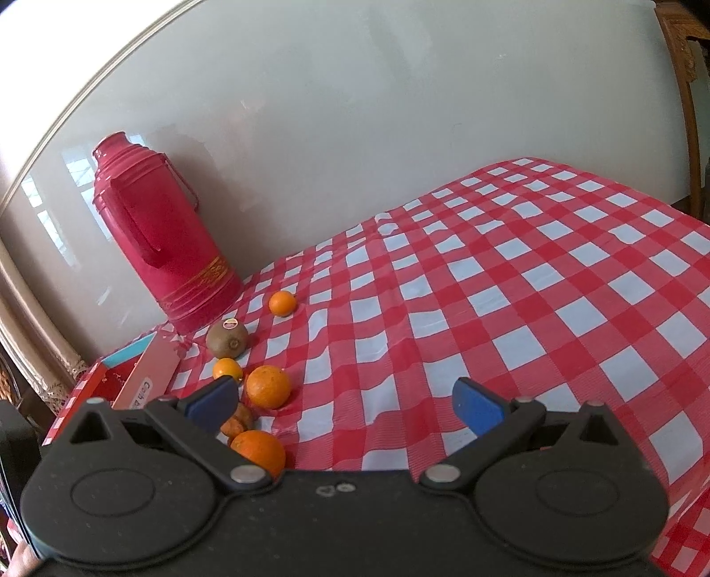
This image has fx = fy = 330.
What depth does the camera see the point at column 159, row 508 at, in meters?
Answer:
0.041 m
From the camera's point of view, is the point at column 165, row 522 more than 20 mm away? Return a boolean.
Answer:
true
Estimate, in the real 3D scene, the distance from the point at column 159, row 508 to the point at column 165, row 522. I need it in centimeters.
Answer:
0.4 cm
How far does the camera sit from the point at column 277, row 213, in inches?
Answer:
23.6 in
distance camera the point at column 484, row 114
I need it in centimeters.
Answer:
50.7 cm
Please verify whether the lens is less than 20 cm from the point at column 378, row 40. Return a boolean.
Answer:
false
